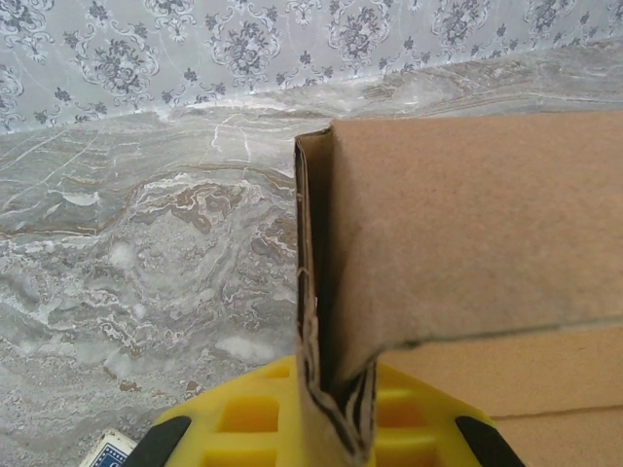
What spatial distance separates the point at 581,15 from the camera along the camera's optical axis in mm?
448

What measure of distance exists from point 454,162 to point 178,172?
269 mm

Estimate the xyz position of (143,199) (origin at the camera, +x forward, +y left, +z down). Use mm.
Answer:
(287, 130, -26)

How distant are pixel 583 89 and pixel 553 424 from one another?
350 millimetres

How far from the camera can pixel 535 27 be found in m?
0.44

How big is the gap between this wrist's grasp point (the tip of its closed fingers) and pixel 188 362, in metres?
0.14

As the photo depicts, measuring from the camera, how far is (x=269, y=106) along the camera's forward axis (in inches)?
14.23

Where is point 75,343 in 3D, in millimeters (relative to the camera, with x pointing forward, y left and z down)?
(217, 138, 63)

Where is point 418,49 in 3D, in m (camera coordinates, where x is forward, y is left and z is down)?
(0.417, -0.112, -0.204)

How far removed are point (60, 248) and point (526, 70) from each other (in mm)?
465

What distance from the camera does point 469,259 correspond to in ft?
0.20

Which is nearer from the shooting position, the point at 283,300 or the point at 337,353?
the point at 337,353

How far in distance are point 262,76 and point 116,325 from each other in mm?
278

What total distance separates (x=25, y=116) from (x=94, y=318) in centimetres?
24.3

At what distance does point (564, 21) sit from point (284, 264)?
45.9cm

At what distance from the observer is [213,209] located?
0.28 metres

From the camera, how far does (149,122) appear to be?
1.136 feet

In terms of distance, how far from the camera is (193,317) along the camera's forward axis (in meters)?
0.23

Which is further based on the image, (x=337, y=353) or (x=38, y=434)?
(x=38, y=434)

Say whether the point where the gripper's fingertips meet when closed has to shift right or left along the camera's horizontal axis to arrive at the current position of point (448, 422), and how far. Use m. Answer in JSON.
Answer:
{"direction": "right", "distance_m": 0.020}

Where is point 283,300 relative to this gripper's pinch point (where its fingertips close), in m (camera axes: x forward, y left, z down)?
(0.142, 0.021, 0.006)

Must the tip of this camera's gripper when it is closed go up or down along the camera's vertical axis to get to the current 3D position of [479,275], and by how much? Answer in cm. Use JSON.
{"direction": "up", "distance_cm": 2.9}

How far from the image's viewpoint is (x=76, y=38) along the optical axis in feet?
1.03

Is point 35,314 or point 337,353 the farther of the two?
point 35,314

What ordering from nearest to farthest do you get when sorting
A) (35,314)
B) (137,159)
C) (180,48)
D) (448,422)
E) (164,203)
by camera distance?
(448,422), (35,314), (164,203), (137,159), (180,48)

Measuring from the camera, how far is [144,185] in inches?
11.65

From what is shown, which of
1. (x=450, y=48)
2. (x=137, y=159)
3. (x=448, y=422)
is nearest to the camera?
(x=448, y=422)
